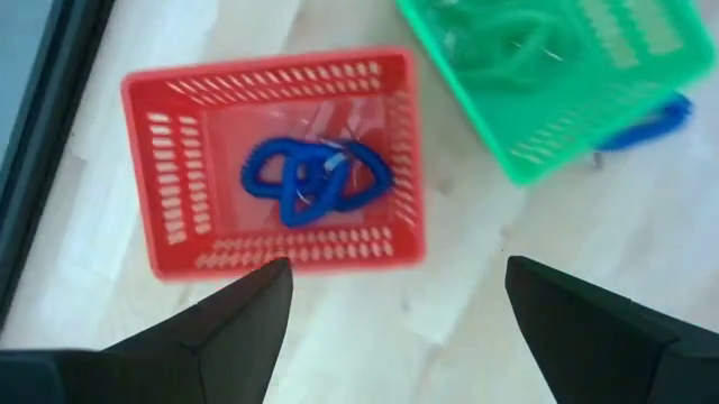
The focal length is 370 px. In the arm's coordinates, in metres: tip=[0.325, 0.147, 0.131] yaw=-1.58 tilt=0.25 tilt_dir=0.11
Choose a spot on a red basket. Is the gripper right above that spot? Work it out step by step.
Red basket: pixel (157, 168)
Going straight down, the gripper lands at: (384, 213)
Error right in the picture ~ -0.130 m
Error up in the picture ~ 0.031 m
Picture right, in the arm's axes = (cos(yaw), sin(yaw)) = (cos(-1.58), sin(-1.58)) = (-0.009, -1.000)
Picture up, in the arm's axes = (-sin(yaw), cos(yaw)) = (1.000, -0.009)
Move = error right * picture right + error up * picture up = -0.130 * (-0.009, -1.000) + 0.031 * (1.000, -0.009) = (0.032, 0.130) m
Goal = tip + move = (0.325, 0.147) + (0.032, 0.130) = (0.357, 0.277) m
Distance to move = sqrt(0.032**2 + 0.130**2) = 0.134 m
Lined up (within 0.02 m)? 0.134 >= 0.02, so no
